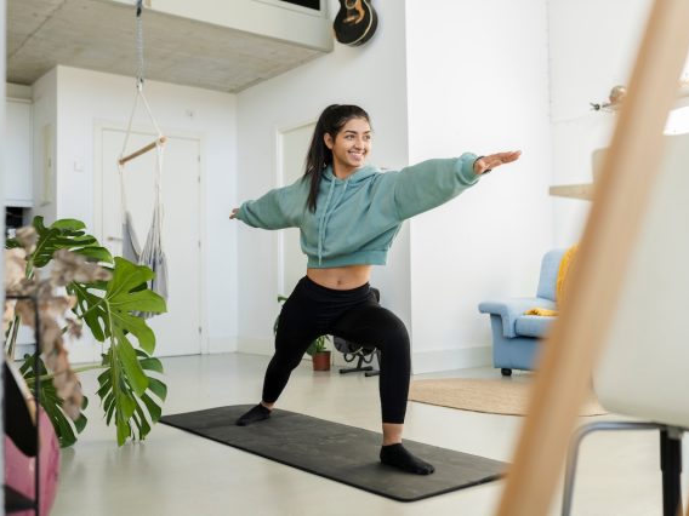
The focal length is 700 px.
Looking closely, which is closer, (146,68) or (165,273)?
(165,273)

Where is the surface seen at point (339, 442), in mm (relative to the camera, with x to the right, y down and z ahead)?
(-22, 756, 2856)

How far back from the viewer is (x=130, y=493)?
7.28ft

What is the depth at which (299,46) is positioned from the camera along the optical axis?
6012 millimetres

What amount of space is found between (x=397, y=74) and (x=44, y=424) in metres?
4.74

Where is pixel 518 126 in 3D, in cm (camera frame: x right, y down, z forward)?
(150, -113, 601)

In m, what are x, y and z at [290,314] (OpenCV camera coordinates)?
(-0.22, 0.24, 2.91)

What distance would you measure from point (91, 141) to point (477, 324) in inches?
153

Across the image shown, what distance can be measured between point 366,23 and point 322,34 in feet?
2.20

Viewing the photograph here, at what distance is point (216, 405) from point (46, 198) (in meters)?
3.64

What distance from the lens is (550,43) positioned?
6.25 meters

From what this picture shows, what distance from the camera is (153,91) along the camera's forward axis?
6913mm

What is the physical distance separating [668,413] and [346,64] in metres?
5.22

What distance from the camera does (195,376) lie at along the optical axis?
525 centimetres

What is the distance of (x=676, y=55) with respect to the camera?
0.43 meters

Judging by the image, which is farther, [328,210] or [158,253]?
[158,253]

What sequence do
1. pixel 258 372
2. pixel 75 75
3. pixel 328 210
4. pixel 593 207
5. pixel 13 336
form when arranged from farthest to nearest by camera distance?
pixel 75 75, pixel 258 372, pixel 328 210, pixel 13 336, pixel 593 207

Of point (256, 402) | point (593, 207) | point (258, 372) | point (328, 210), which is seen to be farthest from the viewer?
point (258, 372)

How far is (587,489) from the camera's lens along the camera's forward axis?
2.20 meters

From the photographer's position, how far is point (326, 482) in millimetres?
2309

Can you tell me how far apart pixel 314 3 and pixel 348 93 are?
94cm

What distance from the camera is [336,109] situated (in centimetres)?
297

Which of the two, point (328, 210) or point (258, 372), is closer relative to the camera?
point (328, 210)
